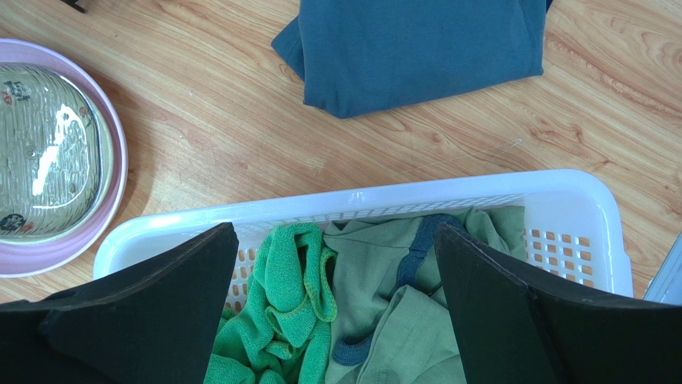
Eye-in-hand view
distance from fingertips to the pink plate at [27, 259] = 31.3 centimeters
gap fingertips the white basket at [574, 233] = 20.1 centimeters
